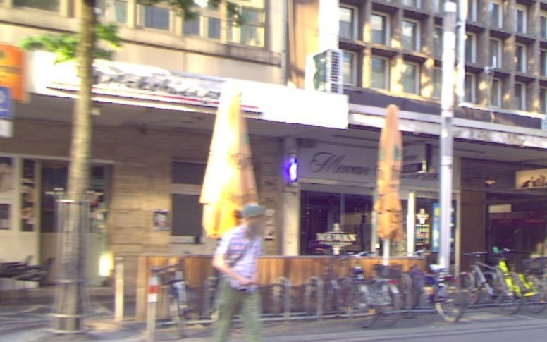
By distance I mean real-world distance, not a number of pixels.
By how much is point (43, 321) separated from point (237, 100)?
464 centimetres

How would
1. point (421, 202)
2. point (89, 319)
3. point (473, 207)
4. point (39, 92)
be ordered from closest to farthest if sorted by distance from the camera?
1. point (89, 319)
2. point (39, 92)
3. point (421, 202)
4. point (473, 207)

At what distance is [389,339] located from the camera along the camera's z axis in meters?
9.11

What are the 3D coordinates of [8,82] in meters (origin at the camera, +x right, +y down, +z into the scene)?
(-3.74, -1.17, 10.58)

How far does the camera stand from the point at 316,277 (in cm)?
1129

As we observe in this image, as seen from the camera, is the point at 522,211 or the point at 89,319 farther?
the point at 522,211

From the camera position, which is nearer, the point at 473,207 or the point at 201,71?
the point at 201,71

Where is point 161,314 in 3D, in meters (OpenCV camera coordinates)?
(-1.68, 2.11, 10.70)

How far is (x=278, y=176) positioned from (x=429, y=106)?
4347 millimetres

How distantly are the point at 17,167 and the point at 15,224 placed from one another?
39.2 inches

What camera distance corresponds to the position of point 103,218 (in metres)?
14.2

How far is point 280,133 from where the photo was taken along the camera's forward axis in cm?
1549

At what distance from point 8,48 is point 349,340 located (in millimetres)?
6307

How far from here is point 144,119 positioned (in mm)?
14198

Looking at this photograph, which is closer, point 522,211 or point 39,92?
point 39,92

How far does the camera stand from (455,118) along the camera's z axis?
562 inches

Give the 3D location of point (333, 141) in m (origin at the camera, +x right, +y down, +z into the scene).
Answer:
(1.42, -0.65, 16.13)

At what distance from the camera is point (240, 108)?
40.0 ft

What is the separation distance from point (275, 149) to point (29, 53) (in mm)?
5954

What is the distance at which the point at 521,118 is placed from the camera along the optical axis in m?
18.4

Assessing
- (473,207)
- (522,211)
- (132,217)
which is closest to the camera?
(132,217)

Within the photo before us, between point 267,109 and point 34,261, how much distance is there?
15.0ft

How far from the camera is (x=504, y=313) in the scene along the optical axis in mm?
11867
